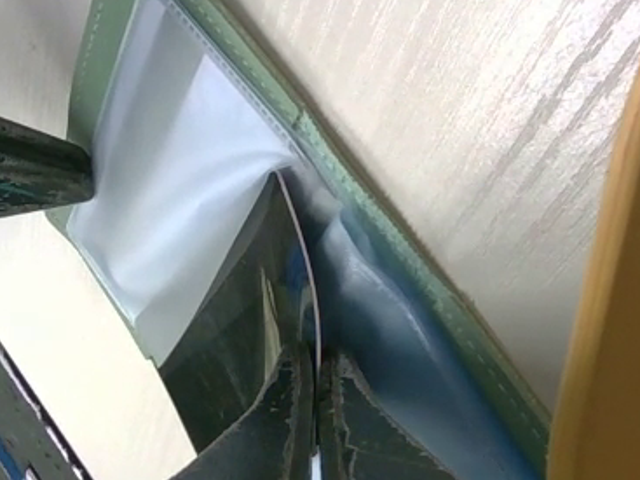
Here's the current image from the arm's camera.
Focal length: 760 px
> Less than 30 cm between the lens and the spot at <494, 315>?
yes
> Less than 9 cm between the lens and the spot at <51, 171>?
no
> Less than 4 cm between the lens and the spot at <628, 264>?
no
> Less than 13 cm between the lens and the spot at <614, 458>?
yes
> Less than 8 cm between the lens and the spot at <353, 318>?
no
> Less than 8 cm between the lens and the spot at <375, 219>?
no
